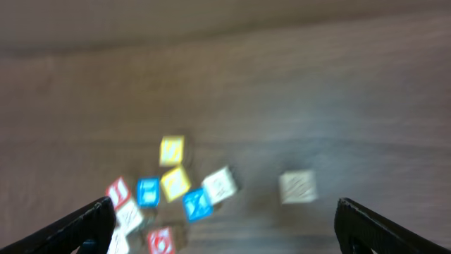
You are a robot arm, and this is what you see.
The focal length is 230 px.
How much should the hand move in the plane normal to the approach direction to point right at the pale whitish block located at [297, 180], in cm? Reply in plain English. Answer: You'd move 7.9 cm to the right and 8.5 cm down.
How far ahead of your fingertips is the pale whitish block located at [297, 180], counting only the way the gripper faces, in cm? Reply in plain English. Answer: Around 12.9 cm forward.
